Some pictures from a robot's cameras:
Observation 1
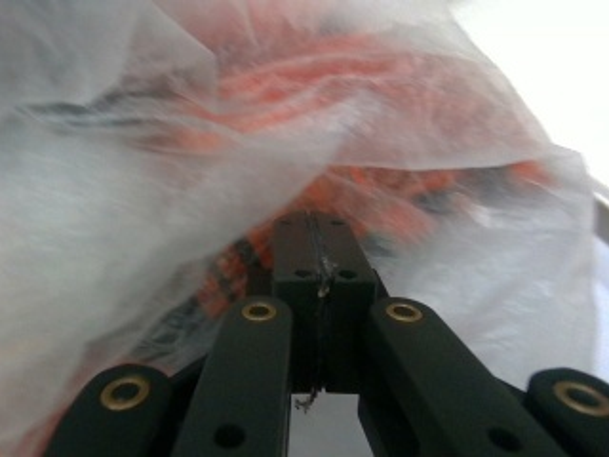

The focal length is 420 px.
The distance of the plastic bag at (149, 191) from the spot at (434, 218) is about 0.108 m.
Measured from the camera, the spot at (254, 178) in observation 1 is 0.155 m away.
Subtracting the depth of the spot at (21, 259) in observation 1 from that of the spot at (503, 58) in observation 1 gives 0.096 m.
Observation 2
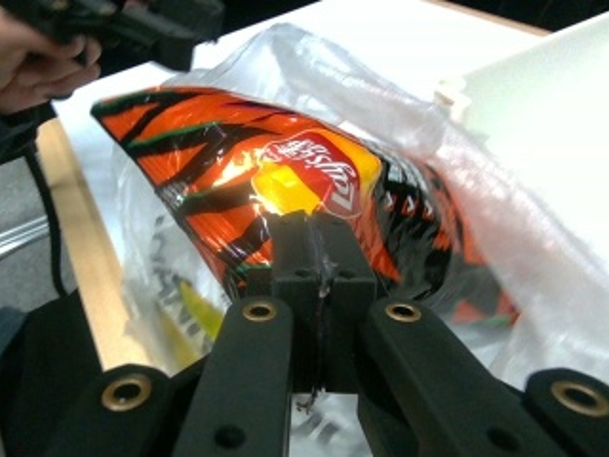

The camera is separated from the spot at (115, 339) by 0.285 m.
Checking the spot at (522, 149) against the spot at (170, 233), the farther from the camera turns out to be the spot at (522, 149).
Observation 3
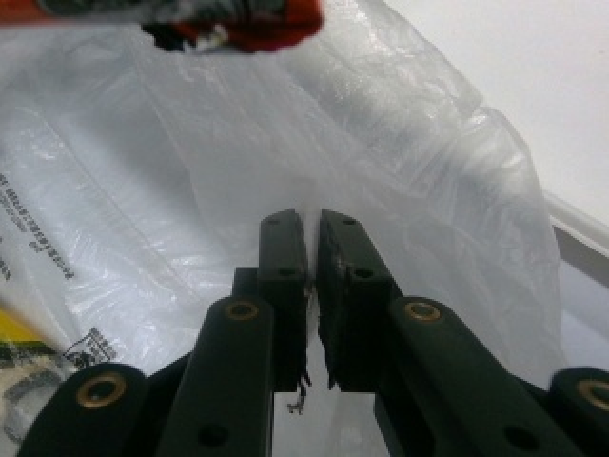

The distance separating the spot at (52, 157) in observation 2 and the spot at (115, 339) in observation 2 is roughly 0.277 m.
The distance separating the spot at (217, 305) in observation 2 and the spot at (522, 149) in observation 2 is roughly 0.275 m.
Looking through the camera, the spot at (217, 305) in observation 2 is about 0.253 m away.
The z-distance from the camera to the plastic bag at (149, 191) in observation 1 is 0.159 m.
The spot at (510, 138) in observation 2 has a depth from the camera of 0.348 m.
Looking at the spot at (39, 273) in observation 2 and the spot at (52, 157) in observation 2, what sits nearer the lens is the spot at (52, 157) in observation 2.
